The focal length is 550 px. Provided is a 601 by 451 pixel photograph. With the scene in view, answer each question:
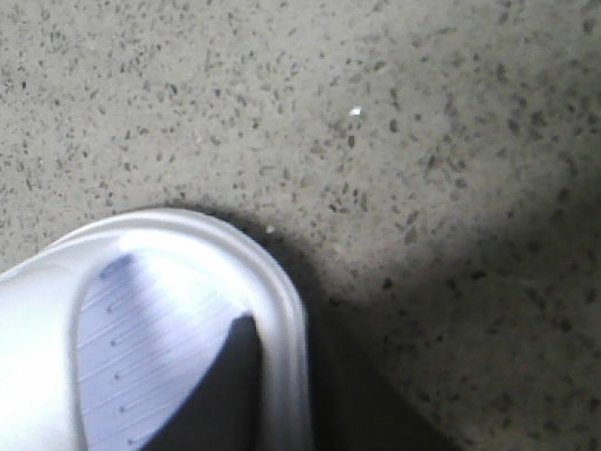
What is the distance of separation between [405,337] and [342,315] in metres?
0.015

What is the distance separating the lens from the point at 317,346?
0.101m

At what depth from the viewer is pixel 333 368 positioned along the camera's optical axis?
0.091 metres

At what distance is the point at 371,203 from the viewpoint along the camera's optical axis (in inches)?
4.98

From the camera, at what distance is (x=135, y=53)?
0.537 ft

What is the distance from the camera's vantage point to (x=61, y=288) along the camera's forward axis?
13.2cm

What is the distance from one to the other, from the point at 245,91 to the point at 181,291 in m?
0.054

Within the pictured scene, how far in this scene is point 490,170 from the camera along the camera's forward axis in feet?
0.378

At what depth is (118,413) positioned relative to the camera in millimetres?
144

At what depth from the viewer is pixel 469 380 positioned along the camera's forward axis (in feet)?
0.378

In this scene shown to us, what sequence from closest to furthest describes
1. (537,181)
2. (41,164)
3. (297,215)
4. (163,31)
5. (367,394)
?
(367,394), (537,181), (297,215), (163,31), (41,164)

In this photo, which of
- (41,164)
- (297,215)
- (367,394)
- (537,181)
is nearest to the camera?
(367,394)

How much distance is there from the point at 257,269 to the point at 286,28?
64 millimetres

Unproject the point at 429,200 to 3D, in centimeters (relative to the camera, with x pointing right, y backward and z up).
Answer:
(2.8, -12.1, 0.6)

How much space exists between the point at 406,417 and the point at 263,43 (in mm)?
101

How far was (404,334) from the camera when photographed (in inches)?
4.78

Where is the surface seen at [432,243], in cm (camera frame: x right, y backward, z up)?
(2.8, -12.0, -0.4)

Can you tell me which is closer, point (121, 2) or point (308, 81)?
point (308, 81)

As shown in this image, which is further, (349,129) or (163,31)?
(163,31)

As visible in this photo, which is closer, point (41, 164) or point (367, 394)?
point (367, 394)

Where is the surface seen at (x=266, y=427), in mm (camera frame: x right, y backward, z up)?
(-6, -100, -36)
